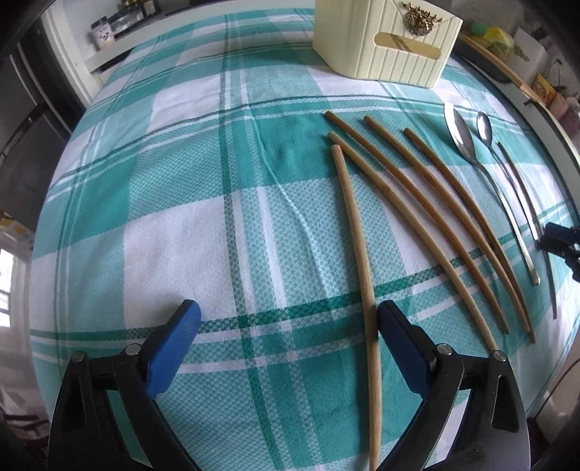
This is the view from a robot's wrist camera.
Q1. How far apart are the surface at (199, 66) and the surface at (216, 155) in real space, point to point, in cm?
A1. Approx. 19.7 centimeters

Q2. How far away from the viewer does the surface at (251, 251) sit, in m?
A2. Approx. 0.124 meters

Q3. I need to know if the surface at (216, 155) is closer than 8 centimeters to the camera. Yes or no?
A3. No

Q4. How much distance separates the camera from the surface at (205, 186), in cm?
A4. Approx. 14.2 centimeters

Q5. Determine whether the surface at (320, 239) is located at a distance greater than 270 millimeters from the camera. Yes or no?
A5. No

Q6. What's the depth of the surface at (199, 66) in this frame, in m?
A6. Approx. 0.218 meters

